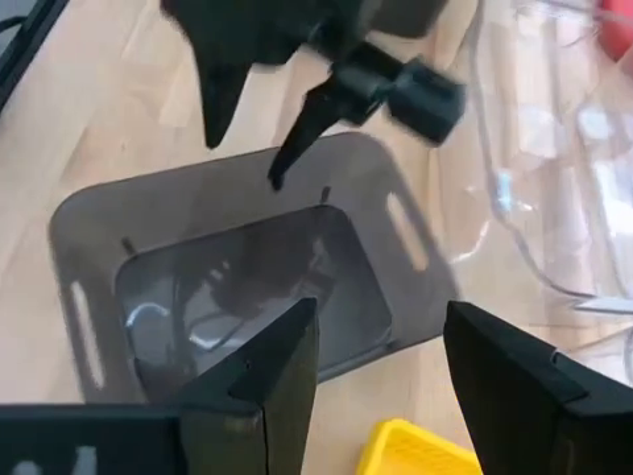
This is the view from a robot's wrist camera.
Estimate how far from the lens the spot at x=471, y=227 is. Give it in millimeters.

around 364 millimeters

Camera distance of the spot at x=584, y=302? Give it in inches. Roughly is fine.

around 14 inches

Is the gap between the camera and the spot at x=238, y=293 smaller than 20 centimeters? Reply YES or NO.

NO

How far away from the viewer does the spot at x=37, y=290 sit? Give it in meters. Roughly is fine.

around 0.28 meters

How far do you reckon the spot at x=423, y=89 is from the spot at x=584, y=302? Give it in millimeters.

around 282 millimeters

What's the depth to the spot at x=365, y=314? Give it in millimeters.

around 316 millimeters

